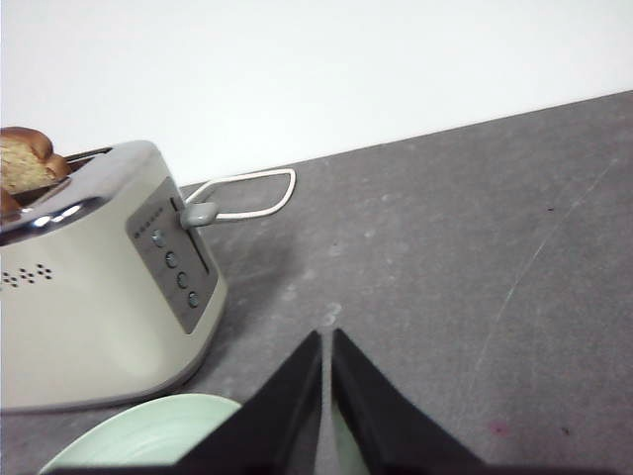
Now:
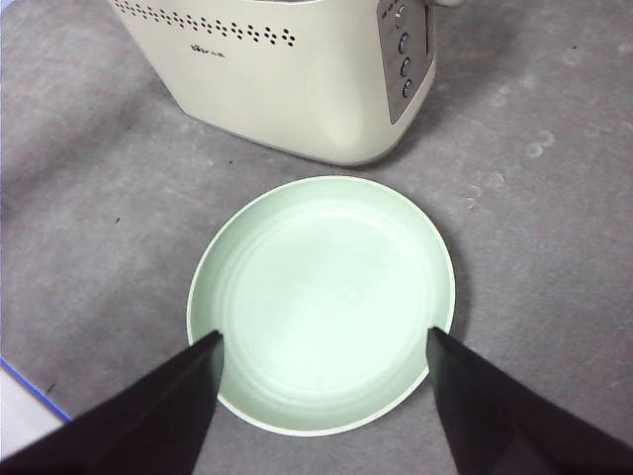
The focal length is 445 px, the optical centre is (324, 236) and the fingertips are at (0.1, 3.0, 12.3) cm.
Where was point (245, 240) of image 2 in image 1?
out of view
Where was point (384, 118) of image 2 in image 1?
[175, 330]
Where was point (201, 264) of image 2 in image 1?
out of view
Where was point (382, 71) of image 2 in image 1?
[153, 284]
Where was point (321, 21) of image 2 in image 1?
[72, 247]
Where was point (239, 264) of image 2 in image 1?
out of view
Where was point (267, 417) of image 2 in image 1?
out of view
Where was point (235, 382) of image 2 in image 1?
out of view
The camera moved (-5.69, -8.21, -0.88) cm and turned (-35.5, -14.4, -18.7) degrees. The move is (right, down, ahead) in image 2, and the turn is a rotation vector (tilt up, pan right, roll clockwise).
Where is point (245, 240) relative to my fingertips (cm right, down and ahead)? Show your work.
In image 1: out of view, so can't triangulate
Depth by eye ≈ 37.3 cm
Right of the camera = (x - centre x) · depth / focal length = (245 - 324) · 37.3 / 445 = -6.6 cm
Down from the camera = (y - centre y) · depth / focal length = (240 - 236) · 37.3 / 445 = 0.3 cm
Offset = (right, down, depth) - fingertips = (-6.6, 0.3, 37.3) - (0.1, 3.0, 12.3) = (-6.7, -2.7, 25.0) cm
Between the fingers? no
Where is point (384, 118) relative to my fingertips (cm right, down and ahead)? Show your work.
In image 1: (175, 330)
Lens distortion: small
With the camera's turn undone = (175, 330) rotated by (35.5, 14.4, 18.7) degrees = (310, 10)
Parallax in y = 10 - 118 = -108 px
Pixels from centre = 10 - 236 = -226 px
Depth = (focal length · move down - pixels from centre · move ahead) / parallax = (445 · (-8.21) - (-226) · (-0.88)) / (-108) = (-3653.45 - 198.88) / (-108) = -3852.33 / (-108) = 35.7 cm
Right of the camera = (x - centre x) · depth / focal length = (384 - 324) · 35.7 / 445 = 4.8 cm
Down from the camera = (y - centre y) · depth / focal length = (118 - 236) · 35.7 / 445 = -9.5 cm
Offset = (right, down, depth) - fingertips = (4.8, -9.5, 35.7) - (0.1, 3.0, 12.3) = (4.7, -12.5, 23.4) cm
Between the fingers? no
